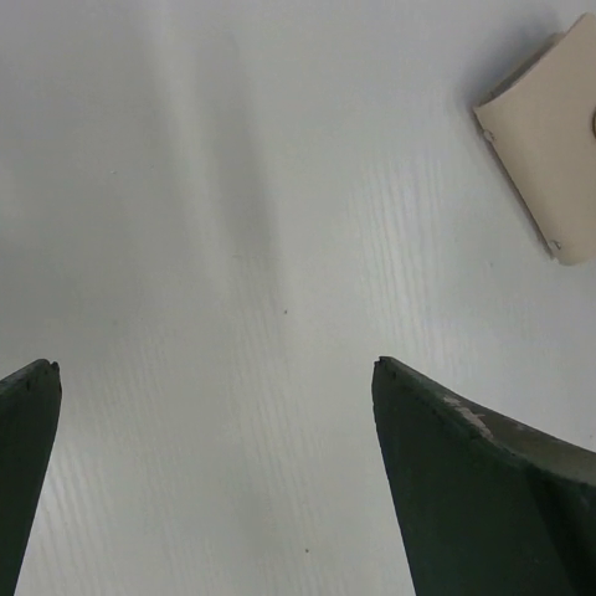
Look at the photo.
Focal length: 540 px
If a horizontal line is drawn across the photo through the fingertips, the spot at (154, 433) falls below it.
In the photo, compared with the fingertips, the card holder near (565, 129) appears higher.
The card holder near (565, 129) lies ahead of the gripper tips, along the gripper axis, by 0.152m.
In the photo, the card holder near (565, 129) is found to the right of the gripper.
